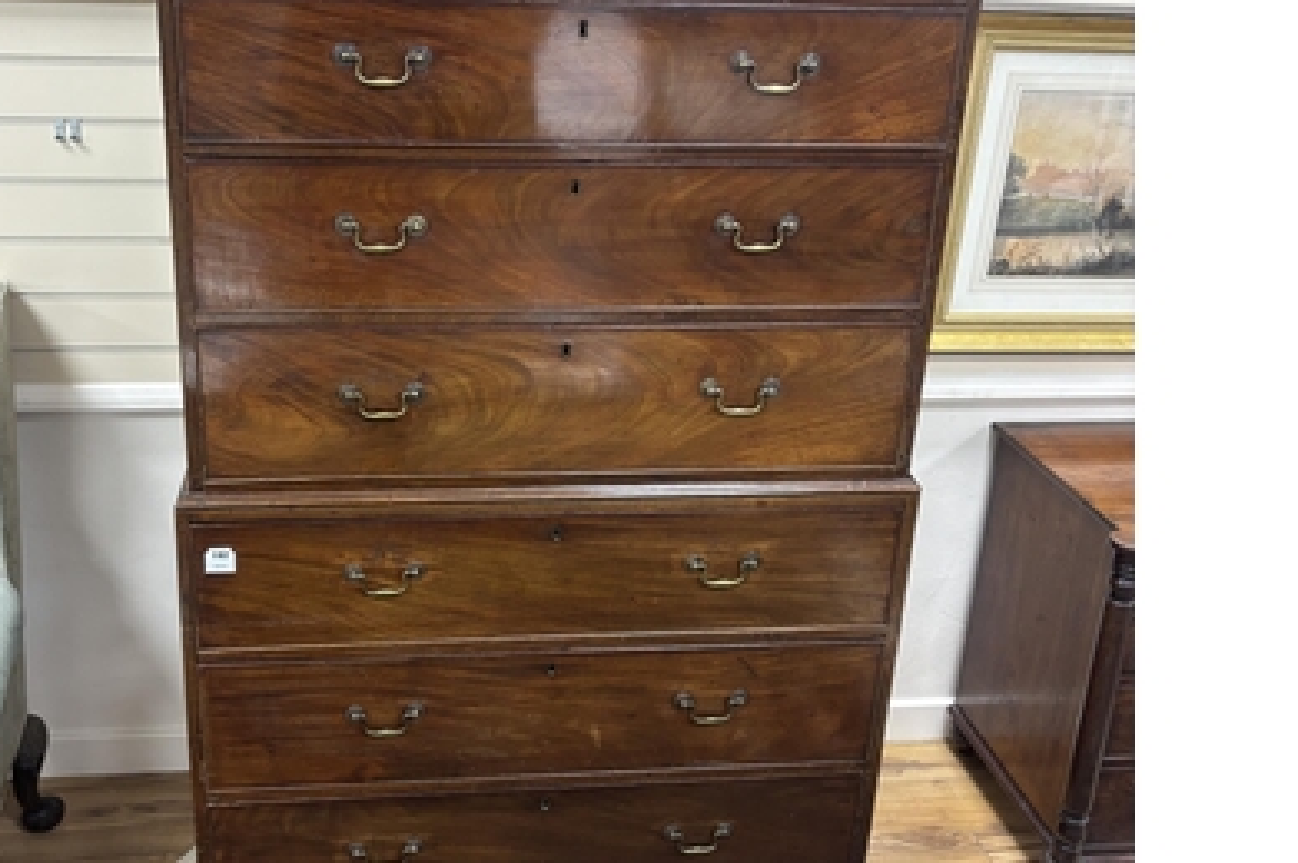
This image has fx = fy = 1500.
How far does the wooden drawer at (556, 74) extend at its longest?
a: 1.88 m
b: 1.05 m
b

